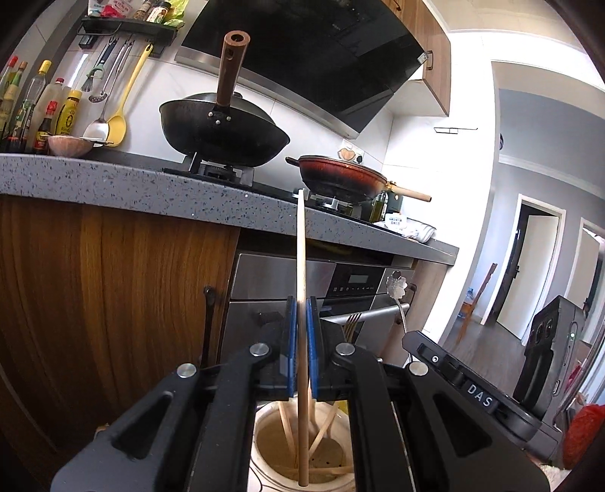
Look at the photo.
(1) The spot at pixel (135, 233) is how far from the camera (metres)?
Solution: ~0.224 metres.
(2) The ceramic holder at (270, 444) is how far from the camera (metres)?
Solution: ~0.114 metres.
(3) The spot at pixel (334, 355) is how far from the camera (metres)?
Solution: ~0.075 metres.
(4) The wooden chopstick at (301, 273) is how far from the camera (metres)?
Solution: ~0.140 metres.
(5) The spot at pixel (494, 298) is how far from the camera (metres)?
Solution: ~2.477 metres.
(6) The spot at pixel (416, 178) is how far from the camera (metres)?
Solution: ~1.124 metres.
